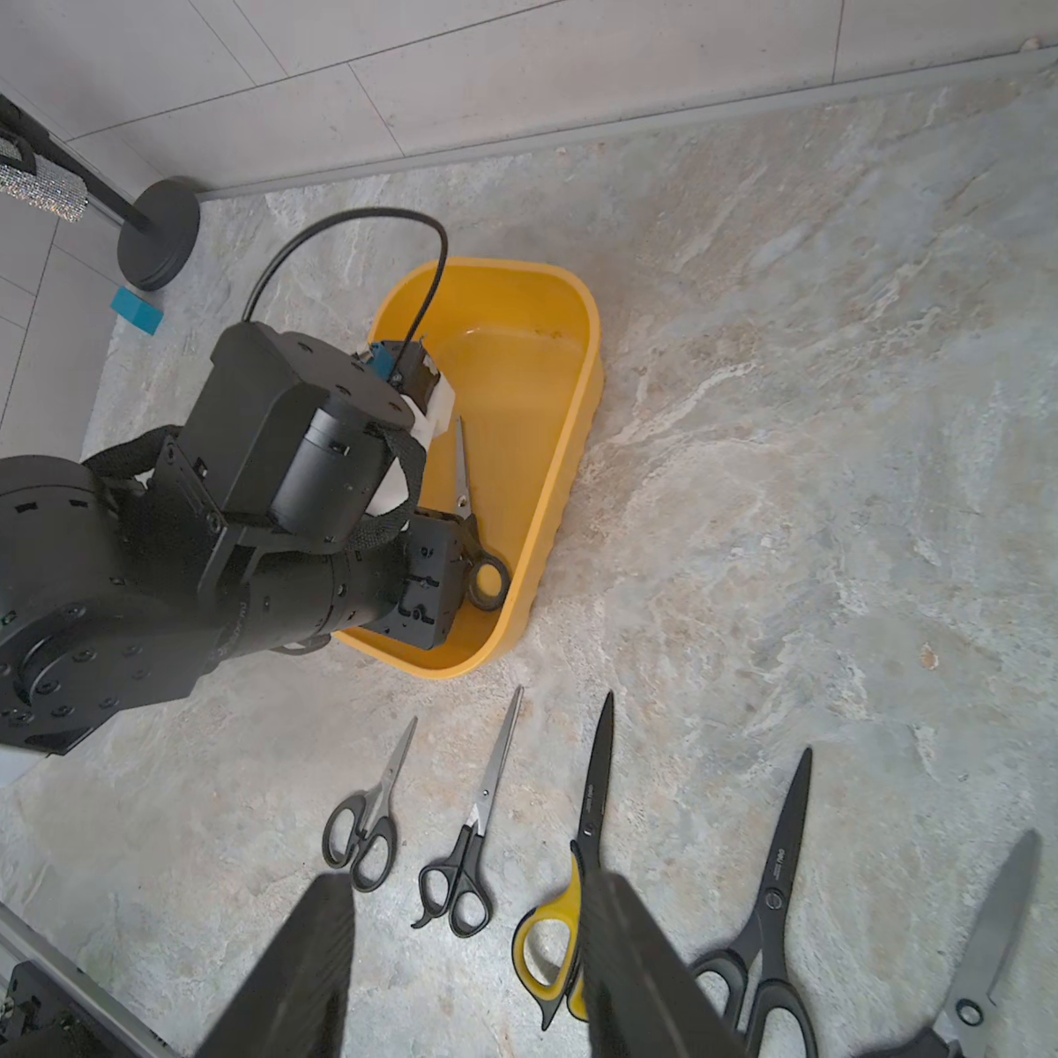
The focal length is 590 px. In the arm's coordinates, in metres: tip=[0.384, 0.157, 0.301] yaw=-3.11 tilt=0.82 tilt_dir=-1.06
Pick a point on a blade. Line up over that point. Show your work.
Blade: at (462, 478)
Going straight down, the gripper lands at: (686, 766)
Gap right in the picture ≈ -0.142 m
Gap up in the picture ≈ 0.186 m
Picture right, in the arm's axes = (cos(yaw), sin(yaw)) = (cos(-3.11), sin(-3.11)) = (-1.000, -0.032)
Picture up, in the arm's axes = (-sin(yaw), cos(yaw)) = (0.032, -1.000)
Move = gap right × picture right + gap up × picture up = -0.142 × (-1.000, -0.032) + 0.186 × (0.032, -1.000) = (0.148, -0.181) m
Goal = tip + move = (0.384, 0.157) + (0.148, -0.181) = (0.532, -0.024) m
Distance to move = √(0.148² + (-0.181)²) = 0.234 m
Already lined up (within 0.02 m)? 0.234 ≥ 0.02, so no
